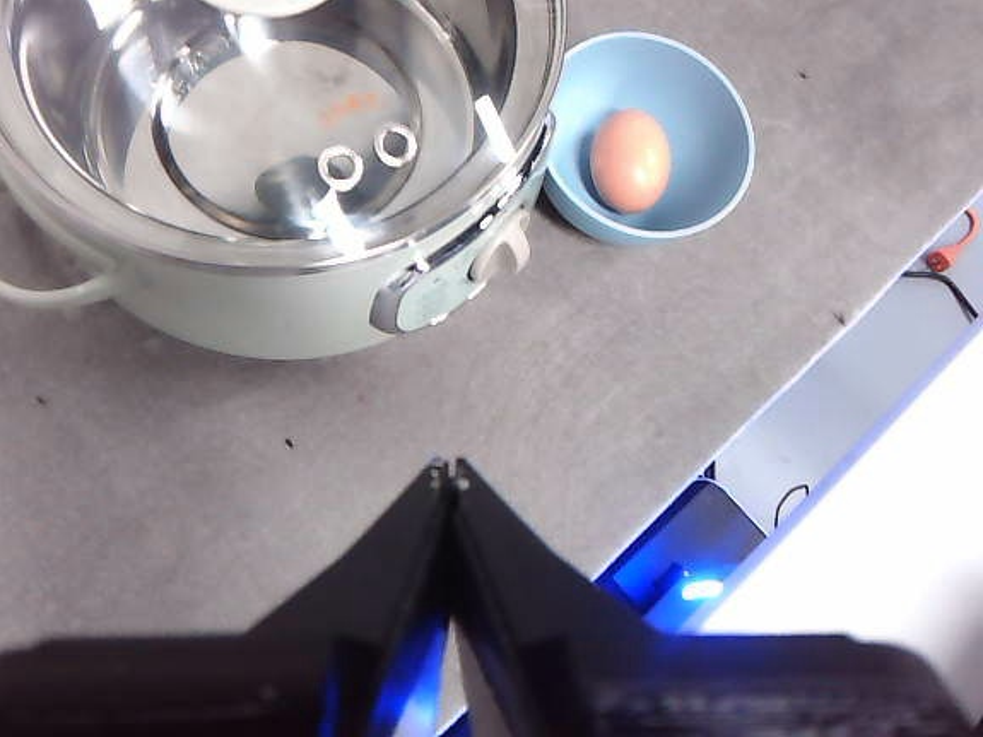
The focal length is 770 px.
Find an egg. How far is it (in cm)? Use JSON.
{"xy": [631, 151], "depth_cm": 42.4}
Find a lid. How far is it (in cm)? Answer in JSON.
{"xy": [267, 91], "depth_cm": 41.2}
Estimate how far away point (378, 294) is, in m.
0.309
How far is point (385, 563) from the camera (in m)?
0.093
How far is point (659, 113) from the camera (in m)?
0.436
